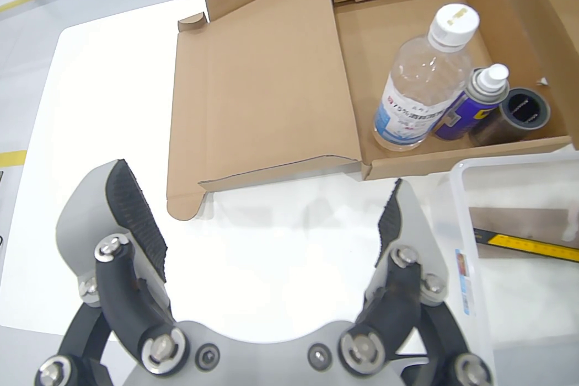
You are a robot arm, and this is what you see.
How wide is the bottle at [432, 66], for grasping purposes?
6.5 centimeters.
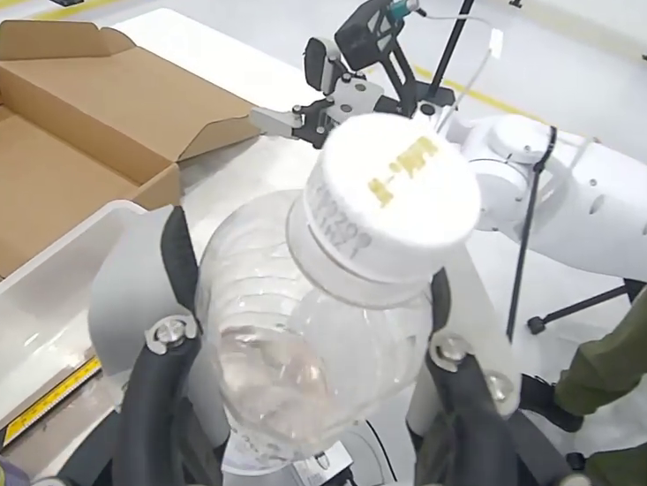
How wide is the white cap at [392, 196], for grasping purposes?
3.1 centimeters.
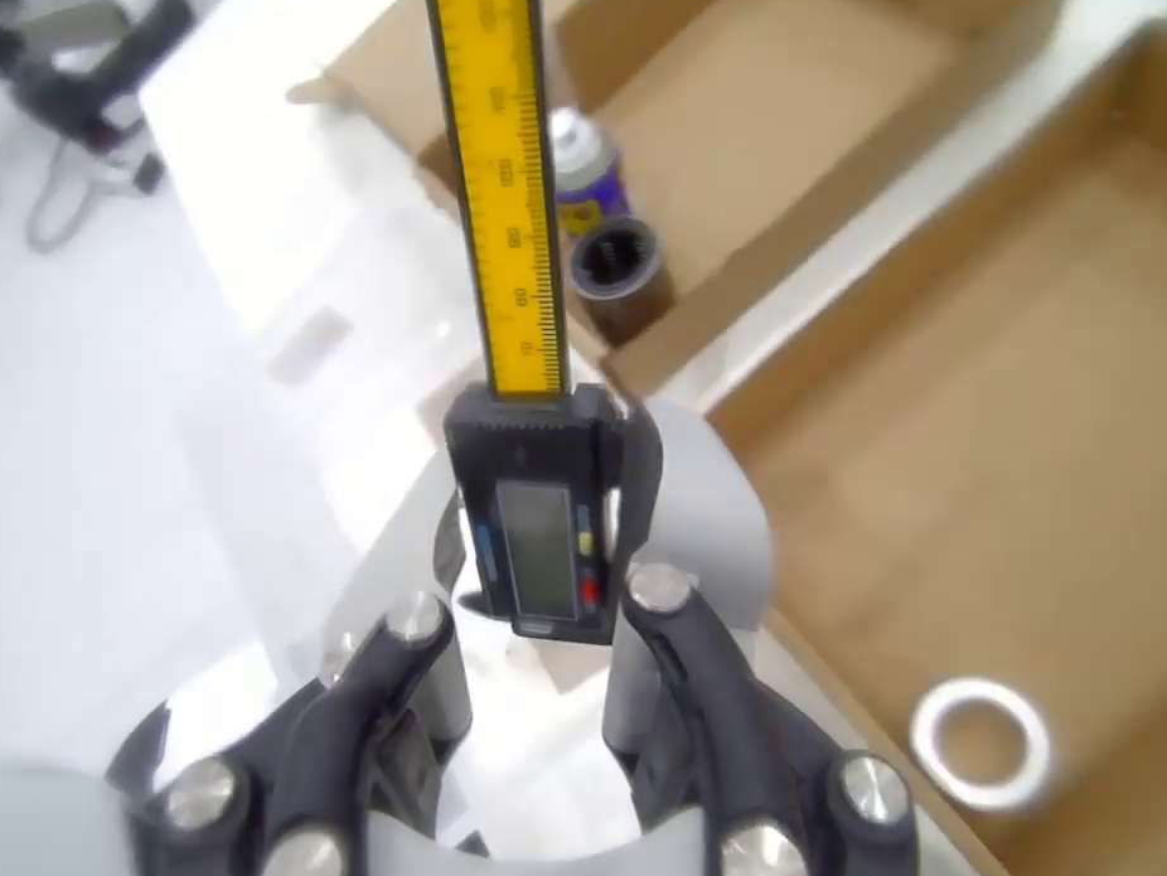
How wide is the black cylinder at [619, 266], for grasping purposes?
4.6 centimeters.
